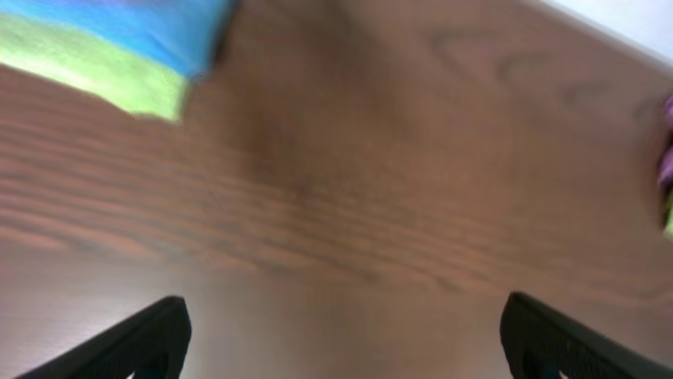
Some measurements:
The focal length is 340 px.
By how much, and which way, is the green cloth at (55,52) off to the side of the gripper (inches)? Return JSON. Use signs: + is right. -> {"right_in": -6.9}
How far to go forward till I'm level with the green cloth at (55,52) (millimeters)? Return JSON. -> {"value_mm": 153}
